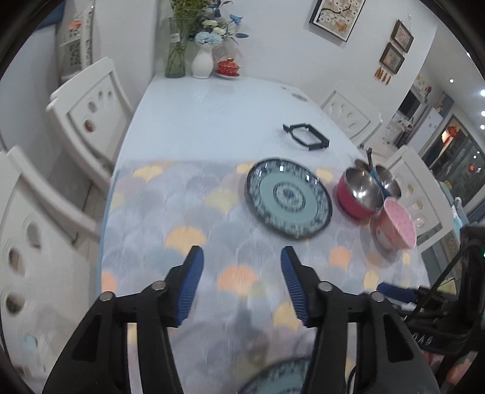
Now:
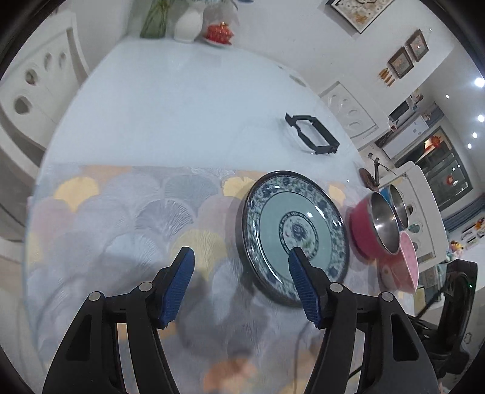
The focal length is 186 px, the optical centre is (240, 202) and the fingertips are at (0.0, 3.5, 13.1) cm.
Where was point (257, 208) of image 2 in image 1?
[257, 180]
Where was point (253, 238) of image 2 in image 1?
[255, 194]
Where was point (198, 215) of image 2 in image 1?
[221, 182]
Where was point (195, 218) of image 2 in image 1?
[220, 183]
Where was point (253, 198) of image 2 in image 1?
[253, 173]
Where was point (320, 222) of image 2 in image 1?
[307, 189]
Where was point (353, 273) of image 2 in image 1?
[343, 228]
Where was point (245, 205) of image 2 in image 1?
[248, 175]
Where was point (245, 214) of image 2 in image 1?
[248, 180]
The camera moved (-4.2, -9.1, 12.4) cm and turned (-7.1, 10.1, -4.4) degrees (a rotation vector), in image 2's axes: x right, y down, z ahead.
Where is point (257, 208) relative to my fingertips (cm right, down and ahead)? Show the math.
Match in image 1: (257, 180)
Lens distortion: small
With the camera's turn undone = (257, 180) rotated by (7.1, -10.1, 4.4) degrees = (227, 156)
Disparity in y = 156 - 208 = -52 px
Pixels from centre = 156 - 202 = -46 px
Depth = (focal length * move down - pixels from centre * move ahead) / disparity = (186 * (-9.1) - (-46) * 12.4) / (-52) = (-1692.6 - (-570.4)) / (-52) = -1122.2 / (-52) = 21.6 cm
Right of the camera = (x - centre x) * depth / focal length = (257 - 240) * 21.6 / 186 = 2.0 cm
Down from the camera = (y - centre y) * depth / focal length = (208 - 202) * 21.6 / 186 = 0.7 cm
From the fingertips = (right, down, depth) - fingertips = (2.0, 0.7, 21.6) - (0.0, 3.5, 13.1) = (2.0, -2.8, 8.5) cm
Is that point where the fingertips would close? no
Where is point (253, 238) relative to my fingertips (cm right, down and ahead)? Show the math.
Match in image 1: (255, 194)
Lens distortion: small
With the camera's turn undone = (255, 194) rotated by (7.1, -10.1, 4.4) degrees = (224, 171)
Disparity in y = 171 - 238 = -67 px
Pixels from centre = 171 - 202 = -31 px
Depth = (focal length * move down - pixels from centre * move ahead) / disparity = (186 * (-9.1) - (-31) * 12.4) / (-67) = (-1692.6 - (-384.4)) / (-67) = -1308.2 / (-67) = 19.5 cm
Right of the camera = (x - centre x) * depth / focal length = (253 - 240) * 19.5 / 186 = 1.4 cm
Down from the camera = (y - centre y) * depth / focal length = (238 - 202) * 19.5 / 186 = 3.8 cm
From the fingertips = (right, down, depth) - fingertips = (1.4, 3.8, 19.5) - (0.0, 3.5, 13.1) = (1.4, 0.3, 6.4) cm
Is that point where the fingertips would close? no
